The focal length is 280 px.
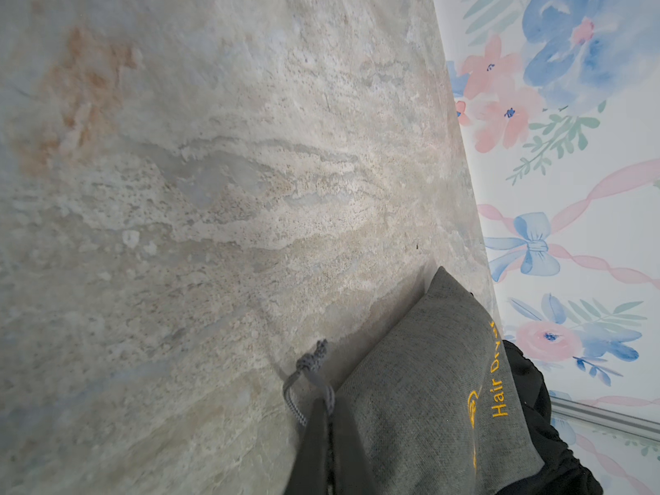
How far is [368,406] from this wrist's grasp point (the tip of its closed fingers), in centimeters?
8.2

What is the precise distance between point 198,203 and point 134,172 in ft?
0.083

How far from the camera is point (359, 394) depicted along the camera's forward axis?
169mm

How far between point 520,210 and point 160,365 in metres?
0.556

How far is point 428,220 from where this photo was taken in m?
0.316

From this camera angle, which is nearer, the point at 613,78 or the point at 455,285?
the point at 455,285

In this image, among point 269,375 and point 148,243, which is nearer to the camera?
point 148,243

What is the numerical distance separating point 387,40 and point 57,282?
285 millimetres

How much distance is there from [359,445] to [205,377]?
8.4cm

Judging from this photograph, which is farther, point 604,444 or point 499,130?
point 604,444

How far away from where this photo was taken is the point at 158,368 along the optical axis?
11.0 centimetres

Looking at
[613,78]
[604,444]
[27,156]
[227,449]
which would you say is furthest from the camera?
[604,444]

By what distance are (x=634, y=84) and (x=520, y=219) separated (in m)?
0.210

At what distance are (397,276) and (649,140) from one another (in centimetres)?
38.8

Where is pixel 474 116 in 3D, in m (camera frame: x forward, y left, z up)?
(0.427, -0.222, 0.188)

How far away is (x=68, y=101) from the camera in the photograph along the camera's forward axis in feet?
0.306

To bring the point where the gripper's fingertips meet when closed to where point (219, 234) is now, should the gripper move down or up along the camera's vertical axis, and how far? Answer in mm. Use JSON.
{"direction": "up", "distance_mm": 57}

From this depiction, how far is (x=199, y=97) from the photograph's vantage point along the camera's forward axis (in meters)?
0.126

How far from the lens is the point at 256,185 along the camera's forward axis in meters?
0.147

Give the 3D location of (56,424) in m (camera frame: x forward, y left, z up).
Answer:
(0.088, 0.088, -0.054)

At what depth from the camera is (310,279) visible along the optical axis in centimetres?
17.4

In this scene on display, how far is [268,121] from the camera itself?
0.503ft

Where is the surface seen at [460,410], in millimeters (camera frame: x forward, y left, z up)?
(185, -88, -103)

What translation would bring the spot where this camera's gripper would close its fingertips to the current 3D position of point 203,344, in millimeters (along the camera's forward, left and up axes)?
(29, 57, 11)

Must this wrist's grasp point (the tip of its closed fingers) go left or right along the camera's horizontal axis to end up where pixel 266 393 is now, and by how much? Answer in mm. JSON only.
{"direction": "left", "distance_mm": 34}

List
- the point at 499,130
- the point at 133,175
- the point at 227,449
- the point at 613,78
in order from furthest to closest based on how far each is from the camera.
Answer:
1. the point at 499,130
2. the point at 613,78
3. the point at 227,449
4. the point at 133,175

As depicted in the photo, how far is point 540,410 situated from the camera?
1.269 feet
